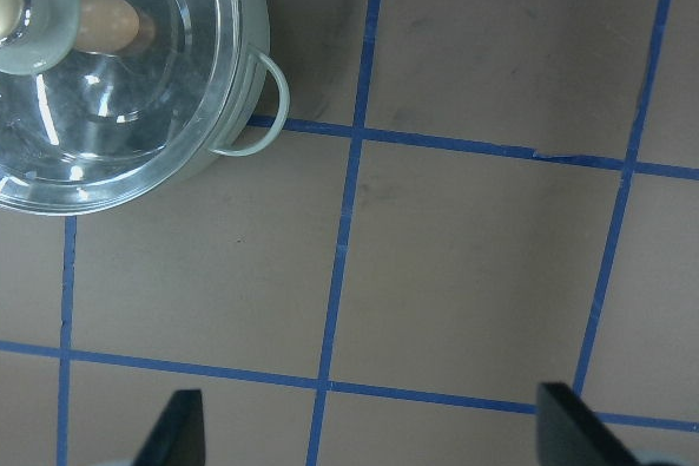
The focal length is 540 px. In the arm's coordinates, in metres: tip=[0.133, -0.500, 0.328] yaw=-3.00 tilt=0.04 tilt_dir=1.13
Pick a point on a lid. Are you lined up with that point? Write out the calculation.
Lid: pixel (92, 39)
Going straight down, the gripper lands at: (347, 215)
Error right in the image: about -0.172 m
Error up in the image: about 0.139 m
Image right, in the arm's axes = (cos(yaw), sin(yaw)) = (cos(-3.00), sin(-3.00)) = (-0.990, -0.141)
Image up, in the arm's axes = (-sin(yaw), cos(yaw)) = (0.141, -0.990)
Move = error right * image right + error up * image up = -0.172 * (-0.990, -0.141) + 0.139 * (0.141, -0.990) = (0.190, -0.113) m
Target = tip + move = (0.133, -0.500) + (0.190, -0.113) = (0.323, -0.613) m
Distance to move = sqrt(0.190^2 + (-0.113)^2) = 0.221 m
Lined up (within 0.02 m)? 0.221 >= 0.02, so no
